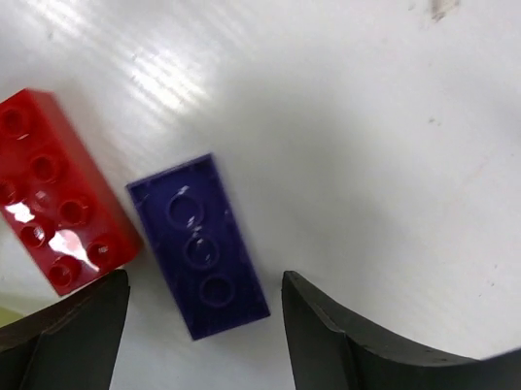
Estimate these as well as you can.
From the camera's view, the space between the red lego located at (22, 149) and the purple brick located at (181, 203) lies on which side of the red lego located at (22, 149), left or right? right
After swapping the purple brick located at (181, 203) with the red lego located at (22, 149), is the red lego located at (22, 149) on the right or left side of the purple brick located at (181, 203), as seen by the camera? right
